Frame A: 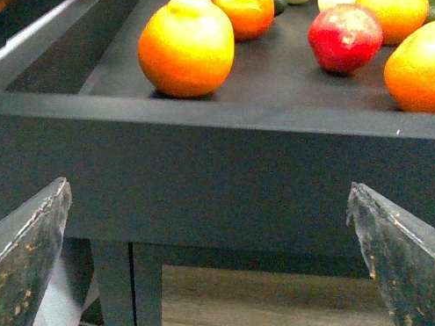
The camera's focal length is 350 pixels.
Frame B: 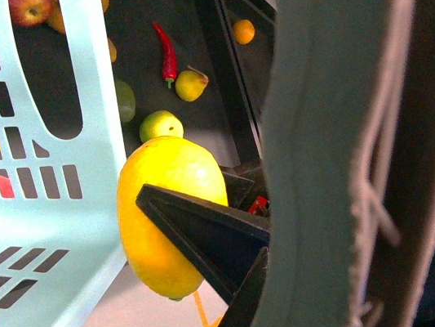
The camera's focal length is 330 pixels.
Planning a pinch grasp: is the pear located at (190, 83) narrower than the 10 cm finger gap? yep
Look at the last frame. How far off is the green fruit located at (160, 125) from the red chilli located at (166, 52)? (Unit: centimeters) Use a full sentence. The estimated distance from the green fruit located at (160, 125) to the red chilli located at (166, 52) is 23.7 cm.
